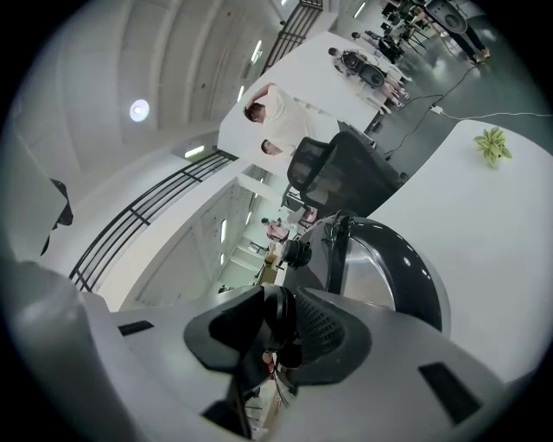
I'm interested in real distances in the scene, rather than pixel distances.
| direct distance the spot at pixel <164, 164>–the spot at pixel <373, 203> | 5.36 m |
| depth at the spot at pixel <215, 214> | 3.94 m |
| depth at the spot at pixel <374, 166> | 0.59 m |
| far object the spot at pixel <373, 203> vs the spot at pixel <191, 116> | The spot at pixel <191, 116> |
